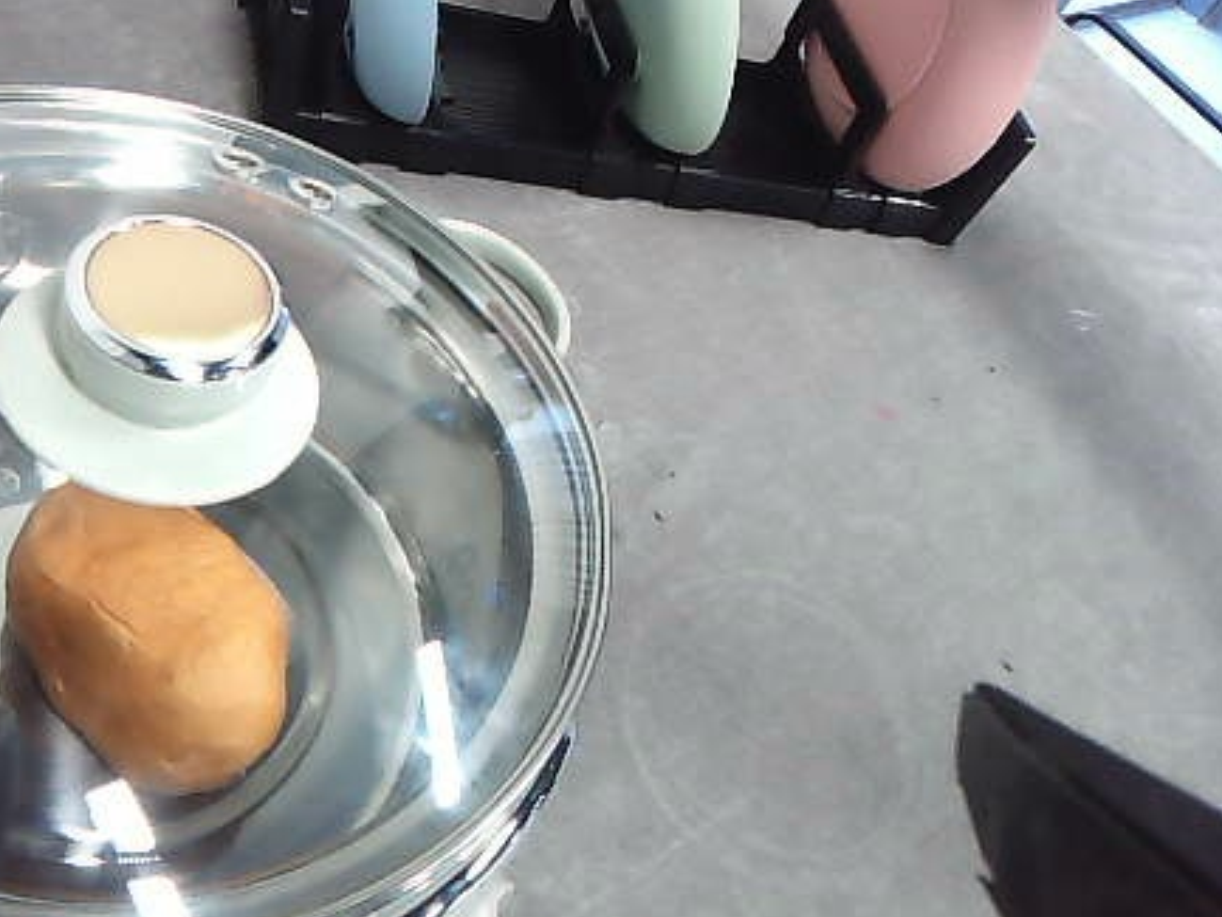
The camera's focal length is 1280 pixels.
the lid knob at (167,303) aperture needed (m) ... 0.06
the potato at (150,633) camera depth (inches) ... 13
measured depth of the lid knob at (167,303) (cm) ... 27
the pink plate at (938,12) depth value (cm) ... 63
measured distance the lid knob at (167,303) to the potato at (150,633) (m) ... 0.10
